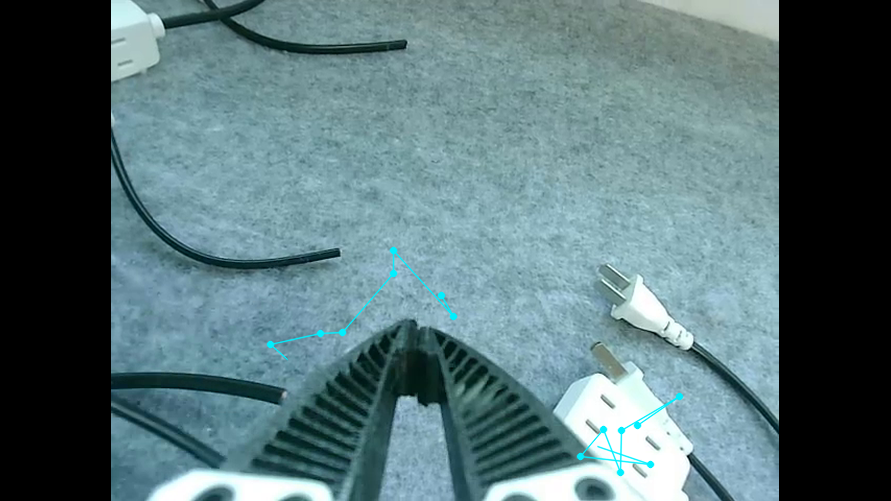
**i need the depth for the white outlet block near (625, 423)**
18.1 cm

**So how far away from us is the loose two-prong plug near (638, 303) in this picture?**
22.0 cm

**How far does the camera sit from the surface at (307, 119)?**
24.7 cm

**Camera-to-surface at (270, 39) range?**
26.8 cm

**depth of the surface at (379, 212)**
22.7 cm

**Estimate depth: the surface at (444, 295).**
21.1 cm

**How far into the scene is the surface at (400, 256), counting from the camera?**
21.6 cm

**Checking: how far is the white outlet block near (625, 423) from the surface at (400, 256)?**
11.6 cm

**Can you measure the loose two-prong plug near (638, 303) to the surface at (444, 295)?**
9.1 cm

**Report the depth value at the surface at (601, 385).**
18.6 cm

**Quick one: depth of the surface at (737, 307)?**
25.3 cm

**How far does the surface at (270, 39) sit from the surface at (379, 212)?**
12.9 cm

